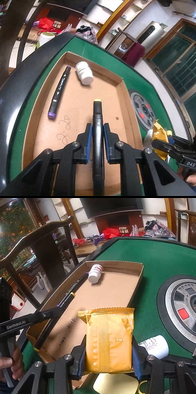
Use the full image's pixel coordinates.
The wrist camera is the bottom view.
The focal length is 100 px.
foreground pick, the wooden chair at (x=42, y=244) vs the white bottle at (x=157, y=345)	the white bottle
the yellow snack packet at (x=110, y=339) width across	0.044 m
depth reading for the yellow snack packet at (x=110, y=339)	0.095 m
